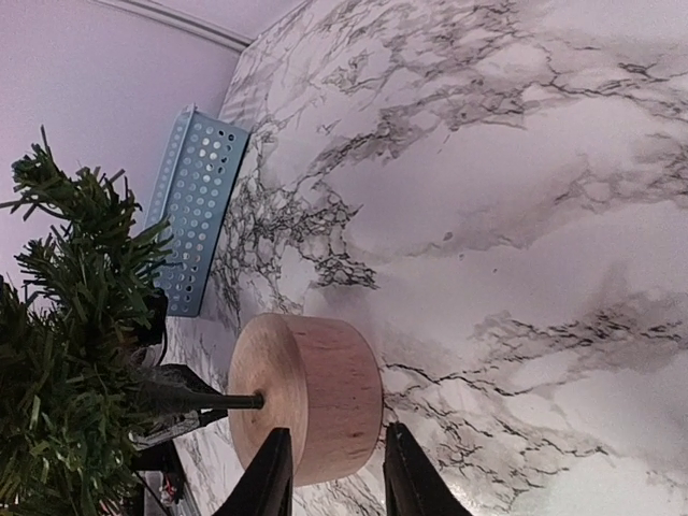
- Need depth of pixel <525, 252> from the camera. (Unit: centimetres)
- Close to 14.4 cm.
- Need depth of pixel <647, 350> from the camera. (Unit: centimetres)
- Close to 9.4 cm.
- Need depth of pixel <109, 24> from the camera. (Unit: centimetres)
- Close to 53.2 cm.
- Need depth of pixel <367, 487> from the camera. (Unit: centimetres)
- Close to 18.5 cm.
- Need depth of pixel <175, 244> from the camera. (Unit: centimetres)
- Close to 44.6 cm.
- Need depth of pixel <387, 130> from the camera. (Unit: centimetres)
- Close to 23.6 cm.
